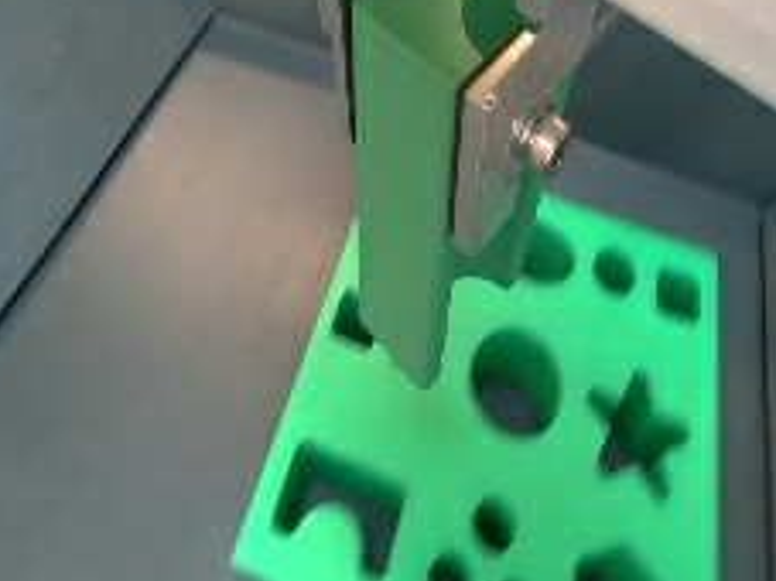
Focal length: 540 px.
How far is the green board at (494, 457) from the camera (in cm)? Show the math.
Physical span ≈ 24.1 cm
Edges: (271, 457), (716, 457)
Apparent span = 716 - 271 = 445 px
Depth = focal length * physical span / apparent span = 540 * 24.1 / 445 = 29.2 cm
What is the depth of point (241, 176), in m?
0.433
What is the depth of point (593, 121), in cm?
43.8
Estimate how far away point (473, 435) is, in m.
0.292
